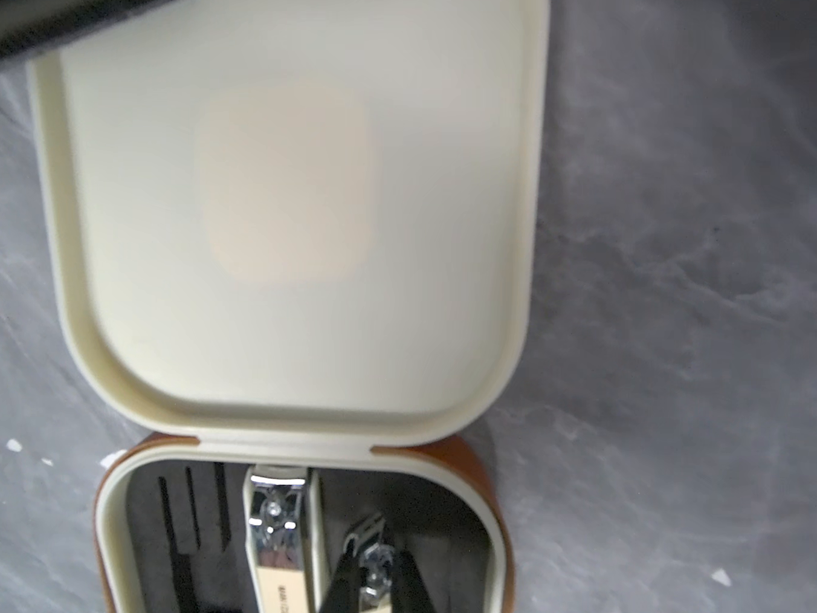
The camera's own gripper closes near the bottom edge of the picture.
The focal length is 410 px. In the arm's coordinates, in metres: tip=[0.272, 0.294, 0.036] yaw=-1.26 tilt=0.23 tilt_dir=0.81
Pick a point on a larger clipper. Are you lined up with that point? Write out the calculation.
Larger clipper: at (277, 557)
Spot straight below the gripper: (358, 564)
Offset right in the picture ≈ -0.021 m
Offset up in the picture ≈ -0.001 m
Picture right, in the arm's axes = (cos(yaw), sin(yaw)) = (cos(-1.26), sin(-1.26)) = (0.306, -0.952)
Picture up, in the arm's axes = (-sin(yaw), cos(yaw)) = (0.952, 0.306)
Move = offset right * picture right + offset up * picture up = -0.021 * (0.306, -0.952) + (-0.001) * (0.952, 0.306) = (-0.007, 0.020) m
New position = tip + move = (0.272, 0.294) + (-0.007, 0.020) = (0.265, 0.314) m
Length of the move = sqrt((-0.007)^2 + 0.020^2) = 0.021 m
Lined up (within 0.02 m)? 0.021 >= 0.02, so no
